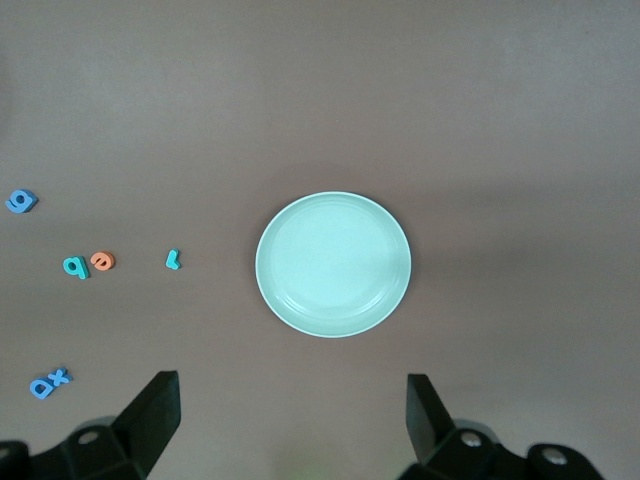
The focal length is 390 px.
| the point at (x=492, y=192) depth | 0.49 meters |
| the point at (x=238, y=151) depth from viewpoint | 0.48 meters |
| Euclidean the point at (x=558, y=413)–the green plate at pixel (x=332, y=264) | 0.42 meters |
| sensor-to-point at (x=606, y=80) distance | 0.45 meters |
| farther from viewpoint the point at (x=258, y=131) vs the point at (x=558, y=413) | the point at (x=558, y=413) |
| nearer of the point at (x=276, y=46) and the green plate at pixel (x=332, y=264) | the point at (x=276, y=46) |
| true distance the point at (x=606, y=80) to the point at (x=276, y=46) | 0.39 meters |
| viewer distance to the point at (x=65, y=340) | 0.55 meters |
